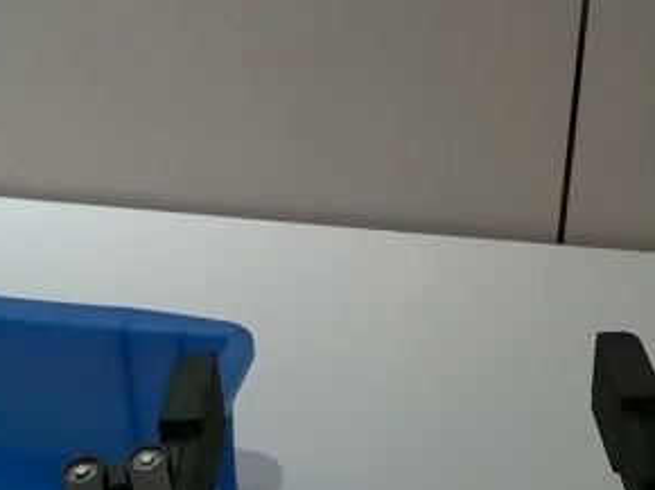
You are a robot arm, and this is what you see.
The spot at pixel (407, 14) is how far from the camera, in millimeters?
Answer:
It's 505 mm away.
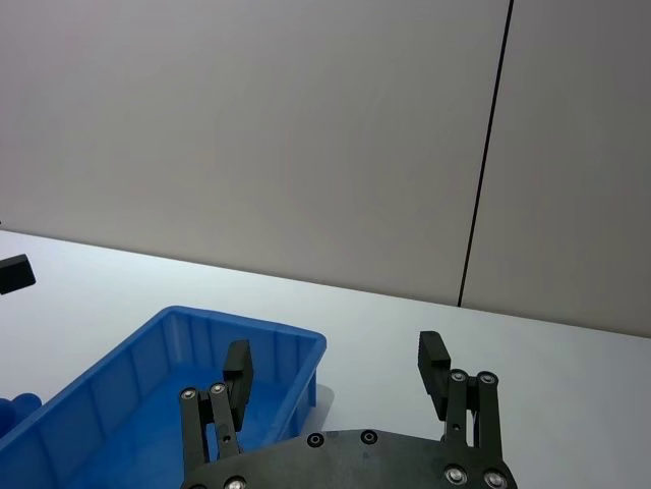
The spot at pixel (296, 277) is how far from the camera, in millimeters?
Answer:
It's 640 mm away.
